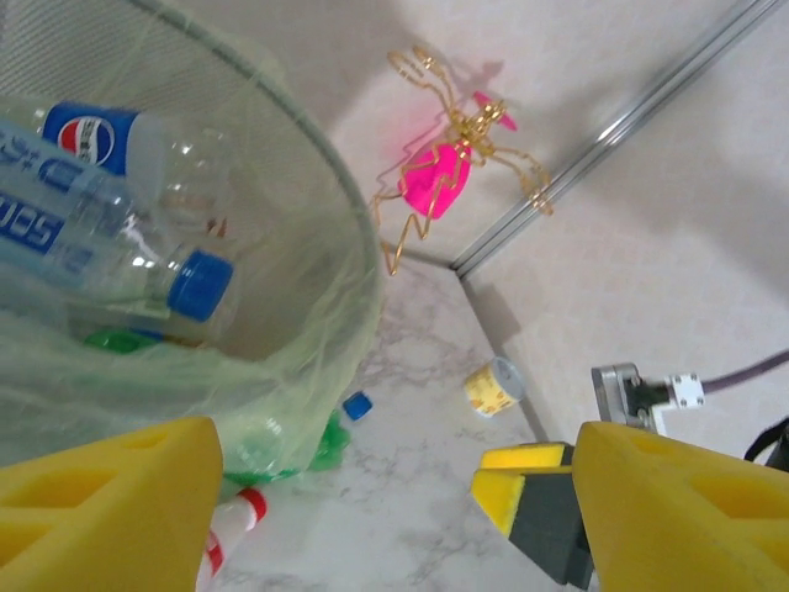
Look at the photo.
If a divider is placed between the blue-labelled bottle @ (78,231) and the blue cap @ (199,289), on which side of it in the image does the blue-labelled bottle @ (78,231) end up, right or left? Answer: Left.
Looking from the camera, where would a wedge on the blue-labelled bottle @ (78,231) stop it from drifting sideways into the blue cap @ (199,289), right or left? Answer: Right.
